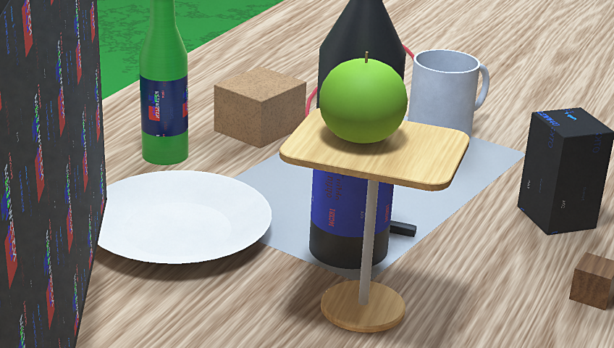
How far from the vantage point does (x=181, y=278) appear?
1071 mm

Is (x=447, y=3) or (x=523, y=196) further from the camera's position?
(x=447, y=3)

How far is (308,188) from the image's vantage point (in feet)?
4.144

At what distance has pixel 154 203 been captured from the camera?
3.940 ft

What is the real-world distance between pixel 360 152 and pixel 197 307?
0.788ft

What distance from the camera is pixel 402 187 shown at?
4.187 feet

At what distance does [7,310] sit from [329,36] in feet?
1.837

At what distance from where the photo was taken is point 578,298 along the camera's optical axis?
1062 mm

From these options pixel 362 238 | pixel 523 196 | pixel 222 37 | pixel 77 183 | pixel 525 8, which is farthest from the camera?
pixel 525 8

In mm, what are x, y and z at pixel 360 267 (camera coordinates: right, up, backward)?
(57, -100, -1102)

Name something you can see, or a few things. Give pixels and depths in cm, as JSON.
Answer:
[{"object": "mug", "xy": [446, 89], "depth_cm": 135.1}, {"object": "box", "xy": [259, 106], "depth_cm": 133.1}]

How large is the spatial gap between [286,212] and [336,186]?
6.27 inches

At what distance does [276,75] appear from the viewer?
1408mm

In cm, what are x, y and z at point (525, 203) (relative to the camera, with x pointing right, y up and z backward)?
(26.2, -3.5, -122.5)

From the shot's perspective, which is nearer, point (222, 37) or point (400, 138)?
point (400, 138)

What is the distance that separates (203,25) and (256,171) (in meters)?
2.901

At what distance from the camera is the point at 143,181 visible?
3.994ft

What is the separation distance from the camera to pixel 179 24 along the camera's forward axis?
13.482 feet
